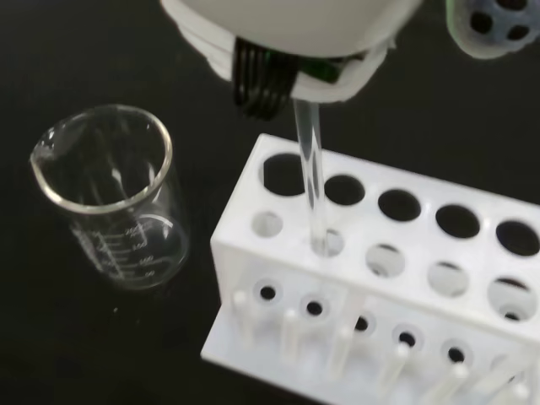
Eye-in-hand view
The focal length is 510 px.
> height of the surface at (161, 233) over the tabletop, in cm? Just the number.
5.1
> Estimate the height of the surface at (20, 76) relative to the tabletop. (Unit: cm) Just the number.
0.0
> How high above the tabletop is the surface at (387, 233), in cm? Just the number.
8.7
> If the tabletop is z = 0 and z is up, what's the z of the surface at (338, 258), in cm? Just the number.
8.7
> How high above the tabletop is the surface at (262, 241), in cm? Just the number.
8.8
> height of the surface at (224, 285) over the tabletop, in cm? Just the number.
3.5
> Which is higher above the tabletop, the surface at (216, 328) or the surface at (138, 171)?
surface at (138, 171)
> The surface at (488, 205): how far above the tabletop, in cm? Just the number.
8.7
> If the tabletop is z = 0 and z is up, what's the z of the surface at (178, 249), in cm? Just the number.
2.1
